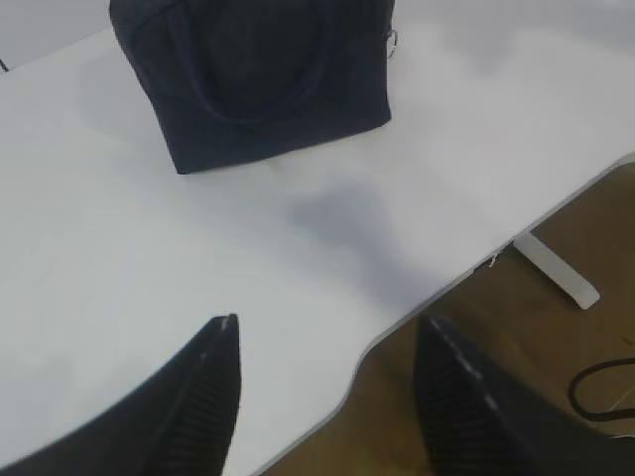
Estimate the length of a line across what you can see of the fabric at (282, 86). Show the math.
True size ≈ 21.8 cm
Opposite edges: (143, 86), (385, 86)
Size in the image = 385 - 143 = 242 px
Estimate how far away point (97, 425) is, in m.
0.074
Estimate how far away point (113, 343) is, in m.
0.393
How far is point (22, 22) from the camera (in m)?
0.617
